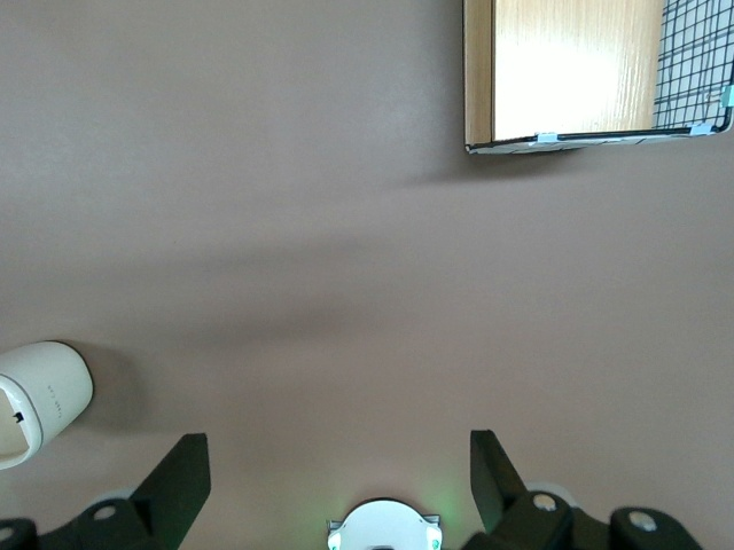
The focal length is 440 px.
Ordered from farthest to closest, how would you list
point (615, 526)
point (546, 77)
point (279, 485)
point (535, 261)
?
point (279, 485) > point (535, 261) > point (546, 77) > point (615, 526)

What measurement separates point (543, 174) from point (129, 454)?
0.76m

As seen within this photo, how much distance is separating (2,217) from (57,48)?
245mm

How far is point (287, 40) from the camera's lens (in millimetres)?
559

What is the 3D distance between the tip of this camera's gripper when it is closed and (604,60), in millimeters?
430

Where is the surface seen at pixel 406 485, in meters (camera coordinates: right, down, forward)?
(0.056, 0.339, 0.711)

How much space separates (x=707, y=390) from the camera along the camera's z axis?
667 mm

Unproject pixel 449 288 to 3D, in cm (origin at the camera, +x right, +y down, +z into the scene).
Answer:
(11.0, 1.8, 63.3)

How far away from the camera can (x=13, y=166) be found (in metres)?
0.60

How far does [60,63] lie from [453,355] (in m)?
0.66

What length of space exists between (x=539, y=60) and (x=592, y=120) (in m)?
0.08

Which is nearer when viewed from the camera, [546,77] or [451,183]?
[546,77]

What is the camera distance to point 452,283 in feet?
2.07

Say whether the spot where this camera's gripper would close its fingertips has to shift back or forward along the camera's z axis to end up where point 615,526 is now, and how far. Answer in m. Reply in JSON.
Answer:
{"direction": "back", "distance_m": 0.059}

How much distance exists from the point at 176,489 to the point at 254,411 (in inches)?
23.79

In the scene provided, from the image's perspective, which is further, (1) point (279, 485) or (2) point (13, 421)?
(1) point (279, 485)

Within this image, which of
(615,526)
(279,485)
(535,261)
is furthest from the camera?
(279,485)

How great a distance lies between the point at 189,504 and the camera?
12.4cm

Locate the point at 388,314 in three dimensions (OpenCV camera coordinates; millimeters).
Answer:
(23, 56, 643)

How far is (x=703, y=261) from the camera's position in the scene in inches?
24.43

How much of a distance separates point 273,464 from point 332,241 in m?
0.38

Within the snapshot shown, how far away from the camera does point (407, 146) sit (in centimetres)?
58.7

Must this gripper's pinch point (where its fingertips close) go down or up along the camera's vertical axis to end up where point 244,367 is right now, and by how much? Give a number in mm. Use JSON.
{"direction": "down", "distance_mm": 85}

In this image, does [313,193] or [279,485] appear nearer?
[313,193]

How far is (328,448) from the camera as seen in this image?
69.6 cm

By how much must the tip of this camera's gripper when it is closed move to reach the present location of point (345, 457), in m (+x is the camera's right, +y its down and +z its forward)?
(-0.032, 0.236, 0.545)

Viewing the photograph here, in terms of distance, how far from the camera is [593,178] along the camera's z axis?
1.952 ft
